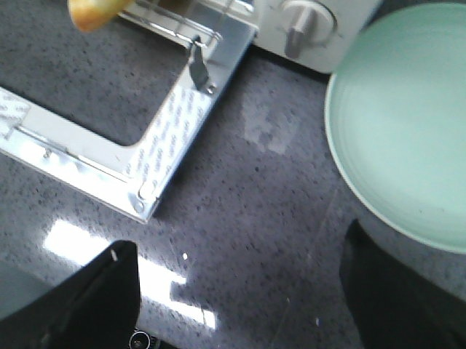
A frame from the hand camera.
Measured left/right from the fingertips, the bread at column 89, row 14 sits 86 millimetres to the left.
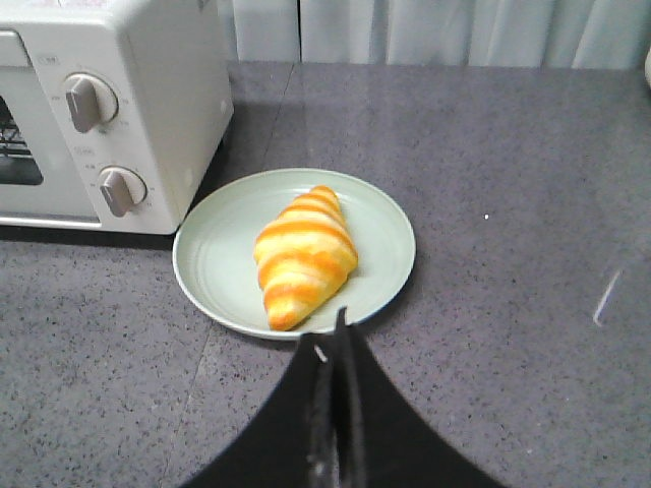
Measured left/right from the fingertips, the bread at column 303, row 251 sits 19 millimetres to the left.
